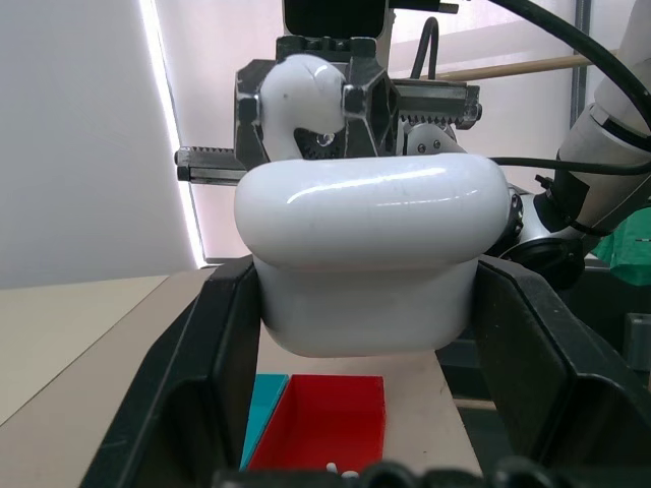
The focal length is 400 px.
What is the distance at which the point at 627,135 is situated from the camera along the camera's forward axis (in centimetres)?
23.9

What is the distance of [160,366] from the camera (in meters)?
0.06

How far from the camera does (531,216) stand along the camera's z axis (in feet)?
1.00

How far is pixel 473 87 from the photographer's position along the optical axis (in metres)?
0.14

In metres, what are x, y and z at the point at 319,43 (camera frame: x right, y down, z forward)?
(-0.001, -0.067, 0.130)

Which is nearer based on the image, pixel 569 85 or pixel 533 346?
pixel 533 346

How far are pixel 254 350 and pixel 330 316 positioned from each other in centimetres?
1.9

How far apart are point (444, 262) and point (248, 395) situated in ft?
0.15

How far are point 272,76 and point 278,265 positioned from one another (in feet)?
0.14

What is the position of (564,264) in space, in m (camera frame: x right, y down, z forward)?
(0.179, 0.013, 0.296)

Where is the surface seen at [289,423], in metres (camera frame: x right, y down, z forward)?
(-0.025, 0.125, 0.283)

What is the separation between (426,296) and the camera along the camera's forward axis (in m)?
0.09

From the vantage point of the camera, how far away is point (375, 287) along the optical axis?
0.09m

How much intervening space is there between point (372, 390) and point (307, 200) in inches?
10.13

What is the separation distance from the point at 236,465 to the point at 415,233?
0.173 ft

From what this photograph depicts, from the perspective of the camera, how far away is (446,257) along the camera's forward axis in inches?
2.86

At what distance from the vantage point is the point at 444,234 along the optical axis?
0.228ft

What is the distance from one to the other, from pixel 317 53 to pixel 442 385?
0.909ft

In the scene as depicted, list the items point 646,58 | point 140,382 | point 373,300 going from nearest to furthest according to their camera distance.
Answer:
1. point 140,382
2. point 373,300
3. point 646,58

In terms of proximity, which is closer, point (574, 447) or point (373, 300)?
point (574, 447)

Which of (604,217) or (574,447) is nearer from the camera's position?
(574,447)

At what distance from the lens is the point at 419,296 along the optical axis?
86 mm

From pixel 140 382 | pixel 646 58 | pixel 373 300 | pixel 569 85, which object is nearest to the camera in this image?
pixel 140 382
